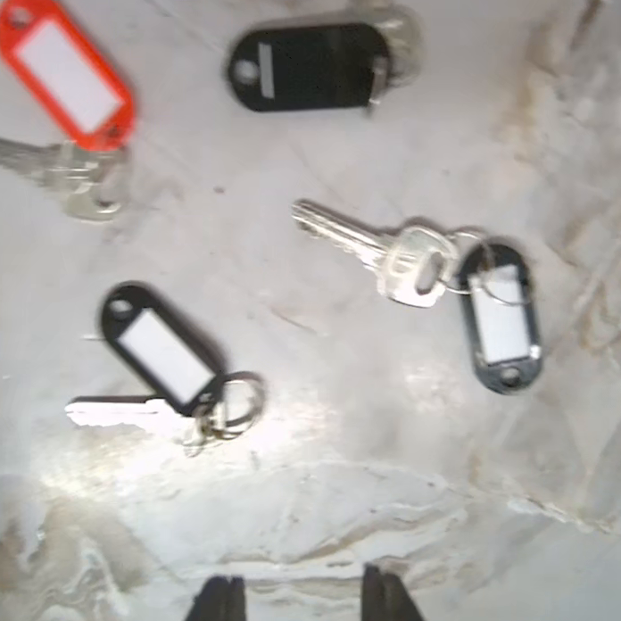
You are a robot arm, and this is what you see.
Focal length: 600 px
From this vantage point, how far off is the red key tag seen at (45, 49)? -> approx. 17.5 centimeters
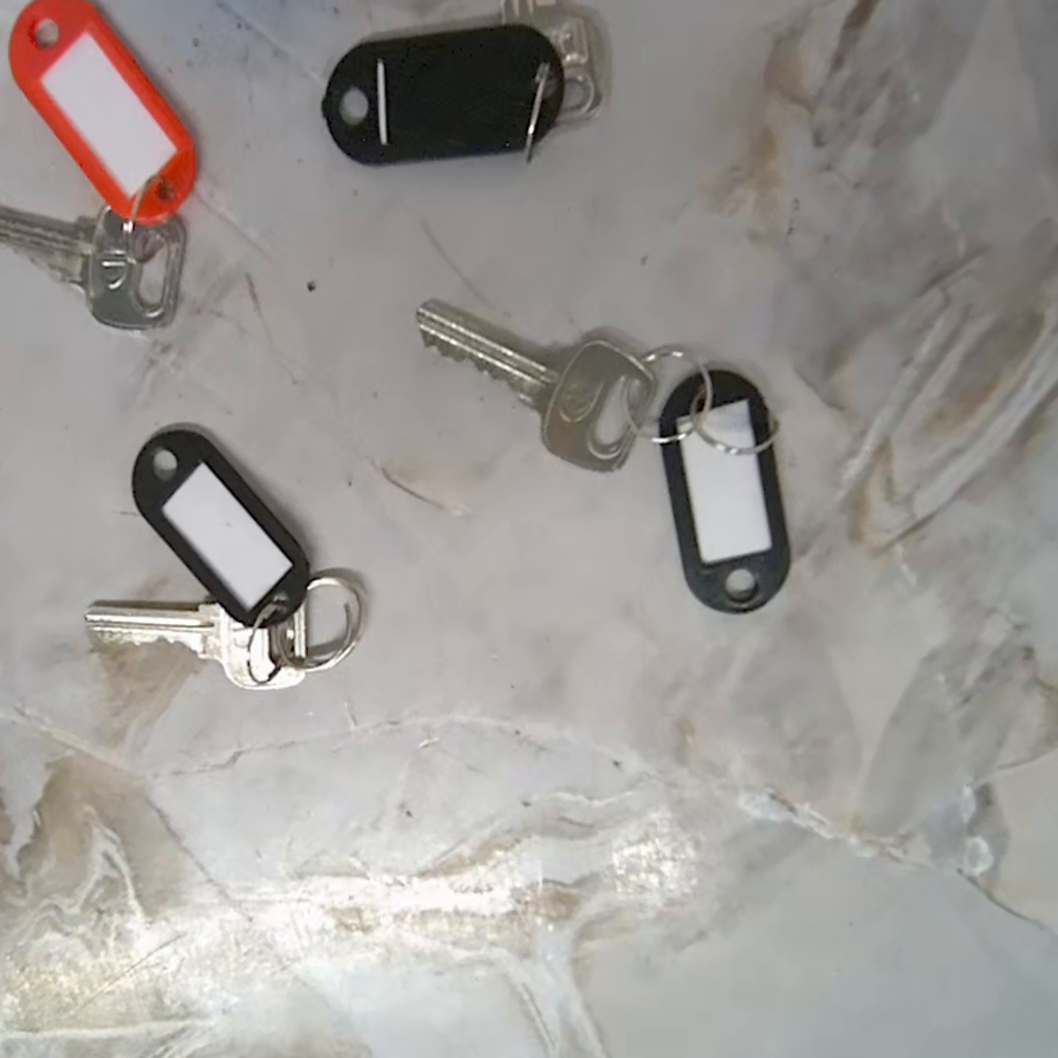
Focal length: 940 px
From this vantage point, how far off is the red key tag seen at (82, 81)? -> approx. 19.7 centimeters
